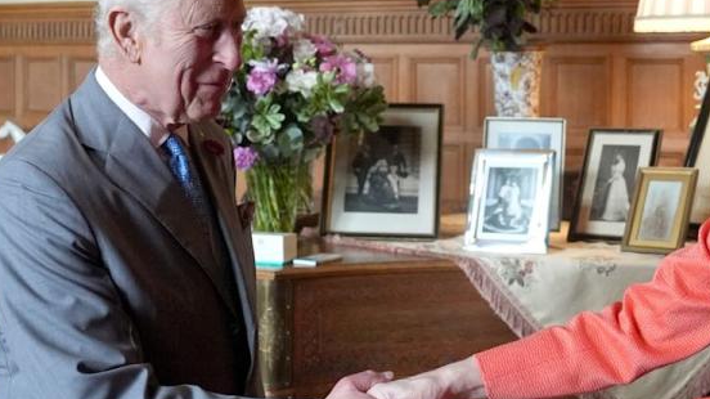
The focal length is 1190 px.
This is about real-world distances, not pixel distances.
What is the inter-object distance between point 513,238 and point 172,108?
1788mm

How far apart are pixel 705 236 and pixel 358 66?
5.57ft

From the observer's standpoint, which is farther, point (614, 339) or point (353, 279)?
point (353, 279)

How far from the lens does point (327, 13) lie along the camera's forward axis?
534 centimetres

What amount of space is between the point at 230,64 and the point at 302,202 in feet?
5.80

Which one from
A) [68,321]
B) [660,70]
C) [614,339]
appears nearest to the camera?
[68,321]

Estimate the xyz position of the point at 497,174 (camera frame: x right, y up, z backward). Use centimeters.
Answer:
(43, 8, -360)

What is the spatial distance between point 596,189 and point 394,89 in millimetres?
1710

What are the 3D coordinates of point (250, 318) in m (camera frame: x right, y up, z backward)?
(-0.17, -0.19, -1.94)

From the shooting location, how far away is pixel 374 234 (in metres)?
3.71

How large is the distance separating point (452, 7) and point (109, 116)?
7.65 feet

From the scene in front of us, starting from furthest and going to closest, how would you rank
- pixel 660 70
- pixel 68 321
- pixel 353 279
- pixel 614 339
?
pixel 660 70 > pixel 353 279 > pixel 614 339 > pixel 68 321

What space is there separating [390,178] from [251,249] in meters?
1.68

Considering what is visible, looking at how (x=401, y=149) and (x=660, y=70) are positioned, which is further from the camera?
(x=660, y=70)

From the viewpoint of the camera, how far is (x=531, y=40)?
4469 millimetres

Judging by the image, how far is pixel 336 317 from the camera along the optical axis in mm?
3298

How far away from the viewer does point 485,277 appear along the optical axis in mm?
3377

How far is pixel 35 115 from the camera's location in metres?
6.35

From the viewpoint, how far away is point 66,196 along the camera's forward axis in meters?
1.71

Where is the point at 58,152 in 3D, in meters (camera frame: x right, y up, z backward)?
(-0.43, 0.07, -1.77)

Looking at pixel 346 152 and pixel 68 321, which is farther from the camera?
pixel 346 152

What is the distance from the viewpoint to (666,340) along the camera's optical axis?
2.04 m

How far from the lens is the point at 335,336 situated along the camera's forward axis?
3.29 meters
